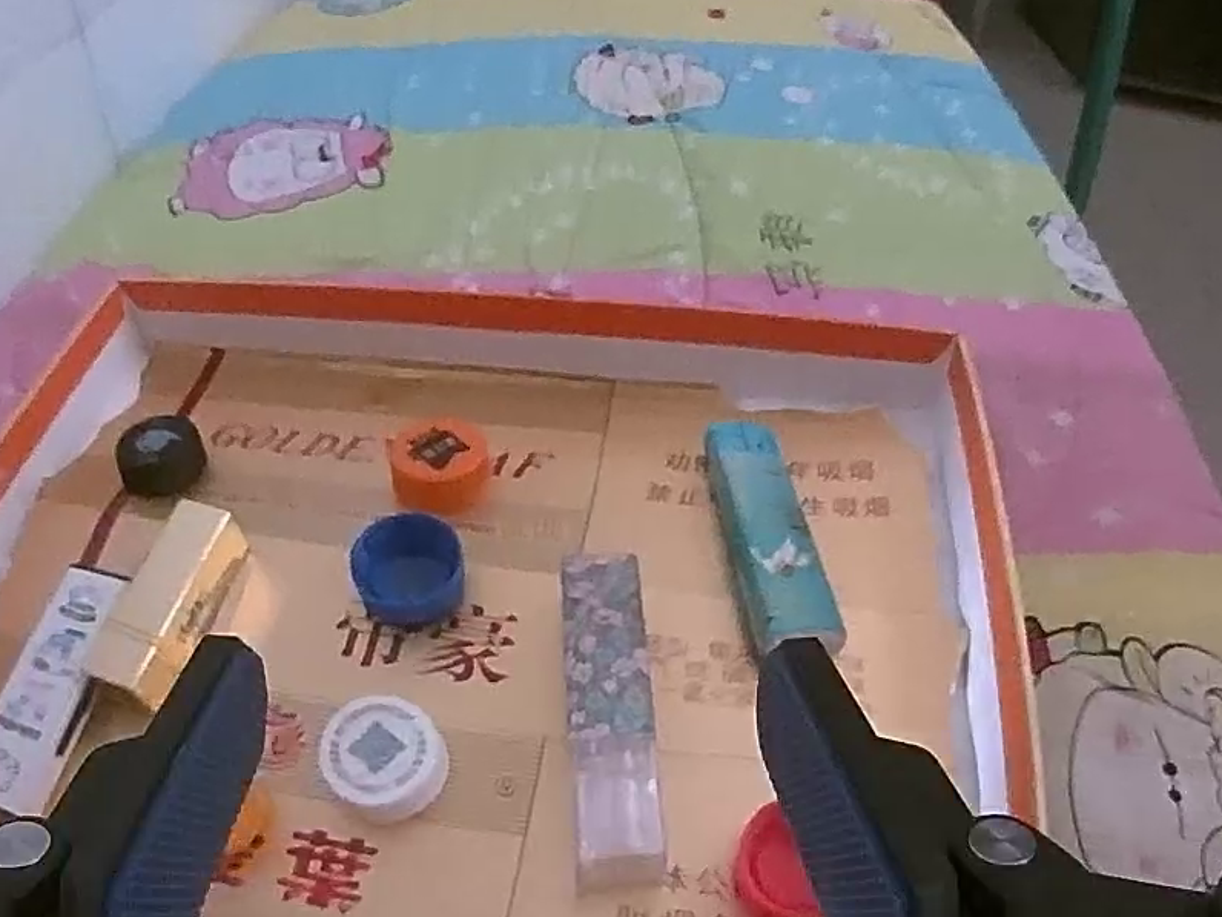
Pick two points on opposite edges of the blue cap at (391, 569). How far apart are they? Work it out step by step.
Real span ≈ 3.1 cm
Edge pixels: (350, 569), (464, 569)
Span in the image = 464 − 350 = 114 px
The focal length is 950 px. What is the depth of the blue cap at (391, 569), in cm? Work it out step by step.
Depth = focal length × real span ÷ span in the image = 950 × 3.1 ÷ 114 = 25.8 cm
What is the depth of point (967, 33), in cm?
183.7
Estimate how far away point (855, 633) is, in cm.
23.8
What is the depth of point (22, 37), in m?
0.403
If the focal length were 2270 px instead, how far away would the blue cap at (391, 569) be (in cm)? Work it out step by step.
Depth = focal length × real span ÷ span in the image = 2270 × 3.1 ÷ 114 = 61.7 cm
